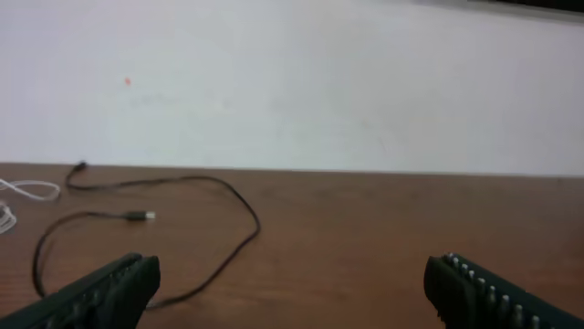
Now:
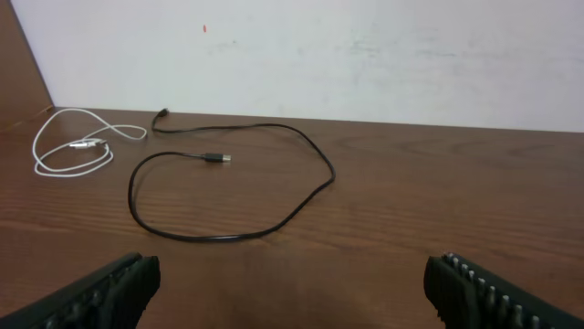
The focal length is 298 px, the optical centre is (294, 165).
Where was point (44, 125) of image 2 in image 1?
out of view
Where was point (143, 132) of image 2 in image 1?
[55, 189]
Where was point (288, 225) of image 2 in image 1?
[213, 283]
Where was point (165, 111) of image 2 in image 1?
[83, 164]
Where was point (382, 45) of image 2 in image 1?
[300, 103]
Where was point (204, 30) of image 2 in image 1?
[127, 83]
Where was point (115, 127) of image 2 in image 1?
[19, 186]
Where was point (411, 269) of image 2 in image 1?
[327, 315]
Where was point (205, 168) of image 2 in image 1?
[126, 227]
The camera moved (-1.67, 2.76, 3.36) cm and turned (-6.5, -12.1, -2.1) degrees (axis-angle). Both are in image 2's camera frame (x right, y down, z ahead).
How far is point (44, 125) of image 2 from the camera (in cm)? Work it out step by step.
In image 1: out of view, so can't triangulate
Depth: about 55.2 cm
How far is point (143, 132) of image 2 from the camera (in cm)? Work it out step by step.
In image 1: (55, 189)
Lens distortion: small
Corrected for the turn = (55, 189) rotated by (6.5, 12.1, 2.1) degrees = (145, 148)
Parallax in y = 148 - 132 = 16 px
Pixels from centre = 148 - 165 = -17 px
Depth = (focal length * move down - pixels from centre * move ahead) / parallax = (298 * 2.76 - (-17) * 3.36) / 16 = (822.48 - (-57.12)) / 16 = 879.6 / 16 = 55.0 cm
